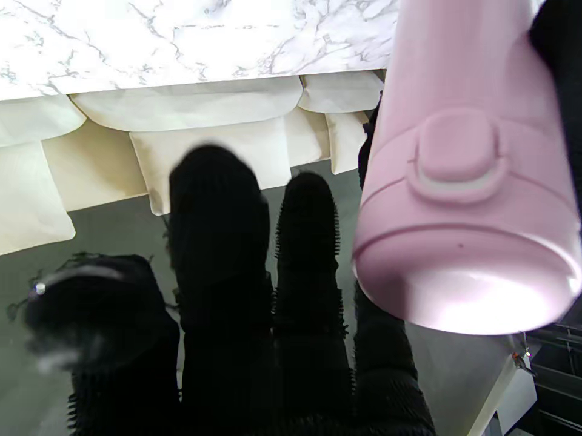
> Pick the farther one: pixel 314,102 or pixel 77,252.
(A) pixel 77,252
(B) pixel 314,102
B
> Q: distance between pixel 528,404 and pixel 174,90?
(A) 145.3 centimeters
(B) 297.6 centimeters
(C) 70.9 centimeters
(D) 34.6 centimeters
B
> How far from the camera would you say pixel 214,86 is?
(A) 17.7 centimeters
(B) 9.3 centimeters
(C) 63.4 centimeters
(D) 33.5 centimeters
C
> Find the depth of pixel 174,90.
(A) 29.4 centimeters
(B) 59.3 centimeters
B
> i need the depth for pixel 528,404
(A) 71.3 centimeters
(B) 104.9 centimeters
(C) 154.2 centimeters
(D) 226.7 centimeters
D
> What distance separates pixel 251,115 from the camera?
(A) 10.8 centimeters
(B) 68.6 centimeters
(C) 37.0 centimeters
(D) 20.0 centimeters
B
> How far into the scene is pixel 473,381, counting from the camera?
(A) 101.2 centimeters
(B) 150.5 centimeters
A
